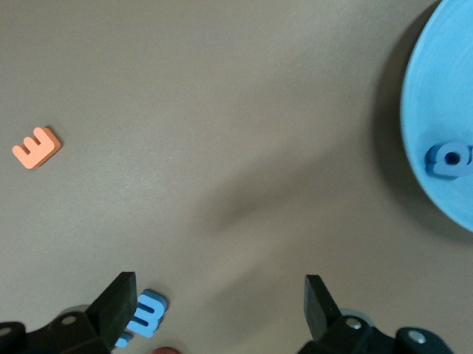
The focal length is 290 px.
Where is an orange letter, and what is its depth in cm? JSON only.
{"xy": [38, 147], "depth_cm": 21.6}
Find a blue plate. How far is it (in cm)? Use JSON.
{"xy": [437, 88], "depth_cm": 19.9}
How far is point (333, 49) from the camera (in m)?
0.202
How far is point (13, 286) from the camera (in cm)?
24.6
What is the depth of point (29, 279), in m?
0.244
